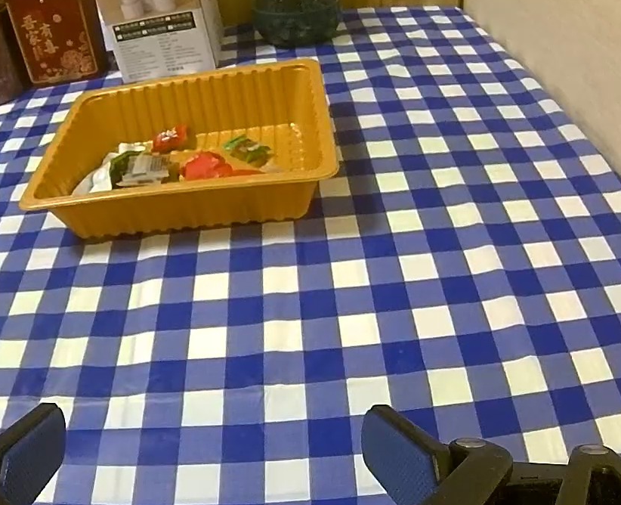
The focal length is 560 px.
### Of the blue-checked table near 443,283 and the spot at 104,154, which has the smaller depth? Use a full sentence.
Of the blue-checked table near 443,283 and the spot at 104,154, the camera is closer to the blue-checked table near 443,283.

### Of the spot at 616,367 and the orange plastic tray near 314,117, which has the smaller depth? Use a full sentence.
Of the spot at 616,367 and the orange plastic tray near 314,117, the camera is closer to the spot at 616,367.

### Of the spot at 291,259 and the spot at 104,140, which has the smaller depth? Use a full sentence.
Of the spot at 291,259 and the spot at 104,140, the camera is closer to the spot at 291,259.

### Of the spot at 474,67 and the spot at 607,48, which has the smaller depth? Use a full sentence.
Of the spot at 474,67 and the spot at 607,48, the camera is closer to the spot at 607,48.

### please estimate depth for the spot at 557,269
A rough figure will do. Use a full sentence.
The depth at the spot at 557,269 is 43 centimeters.

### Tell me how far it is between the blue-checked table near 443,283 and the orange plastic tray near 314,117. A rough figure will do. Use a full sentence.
The Euclidean distance from the blue-checked table near 443,283 to the orange plastic tray near 314,117 measures 19 centimeters.

